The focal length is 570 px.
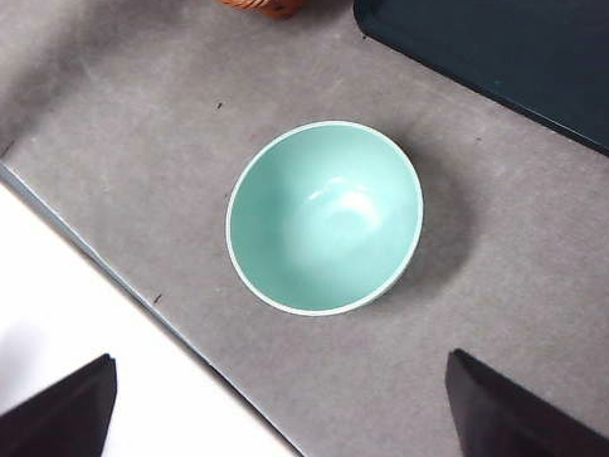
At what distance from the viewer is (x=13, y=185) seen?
1.664 feet

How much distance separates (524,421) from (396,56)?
359 mm

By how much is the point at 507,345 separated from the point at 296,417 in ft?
0.446

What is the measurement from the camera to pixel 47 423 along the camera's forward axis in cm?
9.1

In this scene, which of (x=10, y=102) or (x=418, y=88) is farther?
(x=10, y=102)

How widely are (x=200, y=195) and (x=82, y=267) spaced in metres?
0.113

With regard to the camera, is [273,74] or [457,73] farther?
[273,74]

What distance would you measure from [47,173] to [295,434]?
0.311m

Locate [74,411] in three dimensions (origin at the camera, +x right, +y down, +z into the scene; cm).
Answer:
(-4.1, 3.2, 9.9)

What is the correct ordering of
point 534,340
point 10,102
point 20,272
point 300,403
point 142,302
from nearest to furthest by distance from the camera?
point 534,340 → point 300,403 → point 142,302 → point 20,272 → point 10,102

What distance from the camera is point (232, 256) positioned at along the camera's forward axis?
1.125 feet

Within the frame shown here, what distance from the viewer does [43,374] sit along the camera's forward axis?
42.7 centimetres

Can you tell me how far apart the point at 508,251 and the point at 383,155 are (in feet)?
0.314

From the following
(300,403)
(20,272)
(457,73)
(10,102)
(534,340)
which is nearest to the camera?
(534,340)

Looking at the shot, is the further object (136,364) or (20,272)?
(20,272)

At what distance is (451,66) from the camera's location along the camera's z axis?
39.3cm

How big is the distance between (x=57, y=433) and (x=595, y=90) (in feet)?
1.200

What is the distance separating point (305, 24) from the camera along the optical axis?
0.448m

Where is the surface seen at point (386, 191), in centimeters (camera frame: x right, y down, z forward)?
(5.3, -2.4, 37.0)

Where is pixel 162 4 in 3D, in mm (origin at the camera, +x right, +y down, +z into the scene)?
(-126, -199, 502)

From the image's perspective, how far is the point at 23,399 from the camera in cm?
42.6

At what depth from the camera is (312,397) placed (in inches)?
14.19

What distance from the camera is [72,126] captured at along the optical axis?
19.45 inches
